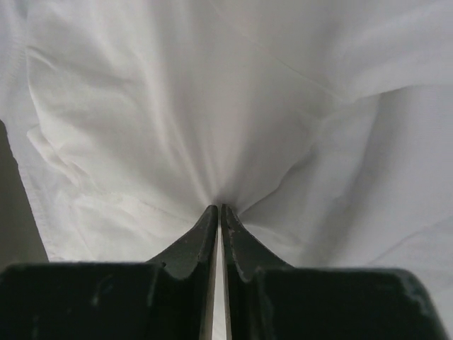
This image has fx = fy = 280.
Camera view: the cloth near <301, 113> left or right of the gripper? Right, judging by the image.
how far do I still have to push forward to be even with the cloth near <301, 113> About 1.5 centimetres.
